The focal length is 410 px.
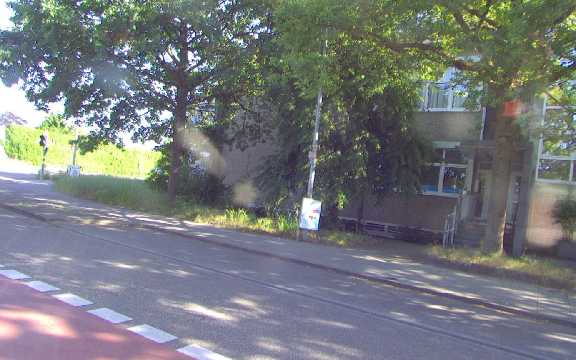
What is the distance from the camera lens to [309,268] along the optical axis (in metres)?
8.74

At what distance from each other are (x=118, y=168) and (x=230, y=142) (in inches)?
2414

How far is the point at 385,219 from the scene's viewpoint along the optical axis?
20.0m

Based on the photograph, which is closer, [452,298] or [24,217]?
[452,298]

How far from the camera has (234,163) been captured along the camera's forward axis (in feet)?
82.8

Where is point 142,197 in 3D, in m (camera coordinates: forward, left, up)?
(16.01, 5.62, -0.68)

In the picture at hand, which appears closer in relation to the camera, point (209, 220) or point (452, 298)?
point (452, 298)

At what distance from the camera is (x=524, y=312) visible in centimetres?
679

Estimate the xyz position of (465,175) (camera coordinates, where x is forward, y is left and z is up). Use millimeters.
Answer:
(21485, -9305, 206)

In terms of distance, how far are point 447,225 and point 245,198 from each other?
8.30 meters

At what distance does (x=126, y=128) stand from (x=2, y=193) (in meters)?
5.86

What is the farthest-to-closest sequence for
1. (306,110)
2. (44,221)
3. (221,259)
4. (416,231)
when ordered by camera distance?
(416,231) → (306,110) → (44,221) → (221,259)

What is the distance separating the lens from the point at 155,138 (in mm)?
21252

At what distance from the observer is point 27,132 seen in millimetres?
62457

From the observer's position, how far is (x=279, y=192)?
1489cm

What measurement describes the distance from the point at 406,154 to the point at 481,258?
5337 millimetres

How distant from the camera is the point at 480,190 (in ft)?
60.5

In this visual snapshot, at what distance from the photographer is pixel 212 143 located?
916 inches

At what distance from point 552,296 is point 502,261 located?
1.72 metres

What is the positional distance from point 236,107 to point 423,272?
1421 centimetres

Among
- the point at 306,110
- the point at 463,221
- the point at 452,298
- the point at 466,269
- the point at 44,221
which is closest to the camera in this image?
the point at 452,298

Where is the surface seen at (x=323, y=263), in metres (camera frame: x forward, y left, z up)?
(9.07, -0.79, -1.79)
